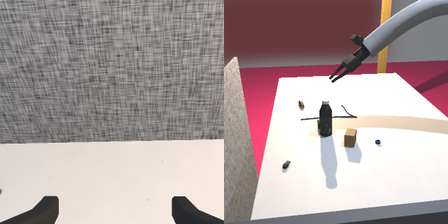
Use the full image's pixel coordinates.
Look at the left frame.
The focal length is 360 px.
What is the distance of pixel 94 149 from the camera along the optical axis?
0.516 meters

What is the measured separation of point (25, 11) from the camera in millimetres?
685

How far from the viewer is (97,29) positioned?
27.52 inches

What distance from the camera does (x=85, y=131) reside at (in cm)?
88.9

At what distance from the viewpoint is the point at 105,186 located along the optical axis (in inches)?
18.34
